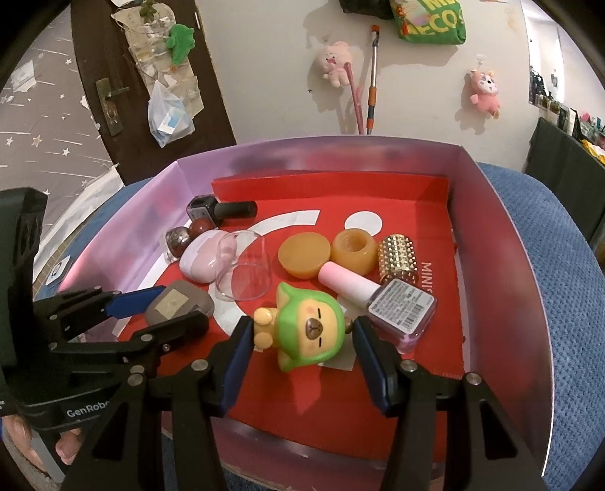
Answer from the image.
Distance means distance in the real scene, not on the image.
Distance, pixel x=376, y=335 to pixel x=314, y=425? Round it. 0.06 m
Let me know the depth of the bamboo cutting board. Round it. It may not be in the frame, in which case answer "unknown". unknown
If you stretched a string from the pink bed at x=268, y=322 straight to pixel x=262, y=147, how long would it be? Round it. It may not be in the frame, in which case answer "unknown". unknown
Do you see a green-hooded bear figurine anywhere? yes
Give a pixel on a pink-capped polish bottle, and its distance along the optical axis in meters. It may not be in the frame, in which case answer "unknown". x=378, y=298, 0.12 m
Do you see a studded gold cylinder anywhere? yes
